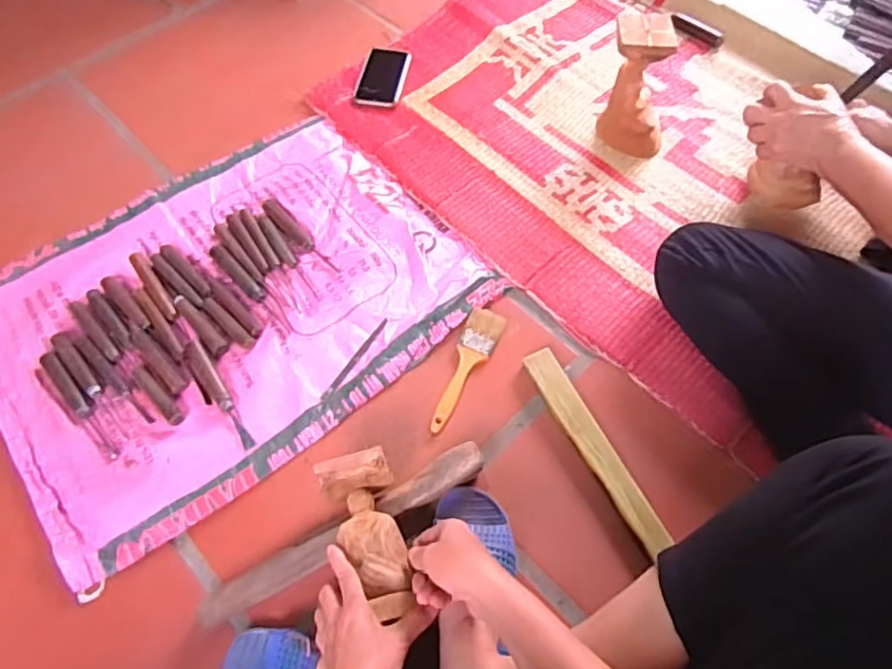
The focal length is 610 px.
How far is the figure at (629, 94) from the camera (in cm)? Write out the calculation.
Edge pixels: (649, 12), (624, 154)
Real size across the line of sight ≈ 21.8 cm
Size in pixels = √((649 − 624)² + (154 − 12)²) = 144 px
Depth = focal length × real size ÷ size in pixels = 610 × 21.8 ÷ 144 = 92.3 cm
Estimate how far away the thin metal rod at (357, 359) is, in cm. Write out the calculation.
Edge pixels: (387, 319), (322, 402)
Real size across the line of sight ≈ 13.8 cm
Size in pixels = √((387 − 322)² + (402 − 319)²) = 105 px
Depth = focal length × real size ÷ size in pixels = 610 × 13.8 ÷ 105 = 80.2 cm
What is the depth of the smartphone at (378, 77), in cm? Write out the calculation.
Edge pixels: (391, 49), (374, 107)
Real size across the line of sight ≈ 10.5 cm
Size in pixels = √((391 − 374)² + (107 − 49)²) = 60 px
Depth = focal length × real size ÷ size in pixels = 610 × 10.5 ÷ 60 = 106.8 cm
